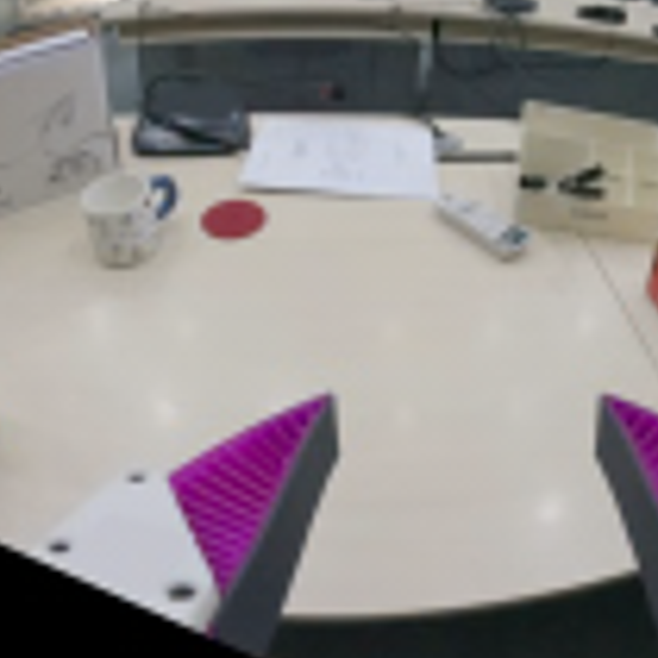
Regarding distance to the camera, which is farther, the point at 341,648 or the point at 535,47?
the point at 535,47

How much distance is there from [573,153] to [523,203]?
0.13 m

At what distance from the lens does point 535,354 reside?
542 millimetres

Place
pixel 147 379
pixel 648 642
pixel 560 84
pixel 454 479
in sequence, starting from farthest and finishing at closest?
1. pixel 560 84
2. pixel 648 642
3. pixel 147 379
4. pixel 454 479

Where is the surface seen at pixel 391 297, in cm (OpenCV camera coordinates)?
(7.0, -3.5, 61.2)

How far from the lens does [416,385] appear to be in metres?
0.52

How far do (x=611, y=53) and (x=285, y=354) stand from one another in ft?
6.29

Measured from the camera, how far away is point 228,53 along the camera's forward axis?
6.205 ft

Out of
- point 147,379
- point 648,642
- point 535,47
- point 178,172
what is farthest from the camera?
point 535,47

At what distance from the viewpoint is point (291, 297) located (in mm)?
618

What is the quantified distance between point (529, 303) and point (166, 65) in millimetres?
1869

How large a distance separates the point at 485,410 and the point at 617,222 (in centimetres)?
36.3

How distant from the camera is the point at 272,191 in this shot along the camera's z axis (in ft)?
2.55

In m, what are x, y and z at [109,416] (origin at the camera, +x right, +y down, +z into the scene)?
(-0.218, 0.095, 0.501)

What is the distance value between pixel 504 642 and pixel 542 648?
0.10 meters

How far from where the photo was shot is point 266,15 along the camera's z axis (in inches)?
66.77

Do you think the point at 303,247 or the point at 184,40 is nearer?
the point at 303,247

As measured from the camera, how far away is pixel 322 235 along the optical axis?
70.2 cm

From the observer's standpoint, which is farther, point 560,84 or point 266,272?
point 560,84

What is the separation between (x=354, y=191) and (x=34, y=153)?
0.50m

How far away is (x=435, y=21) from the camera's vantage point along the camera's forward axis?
5.539 feet

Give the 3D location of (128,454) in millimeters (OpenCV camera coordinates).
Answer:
(-189, 122, 472)

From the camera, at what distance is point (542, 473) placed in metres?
0.44
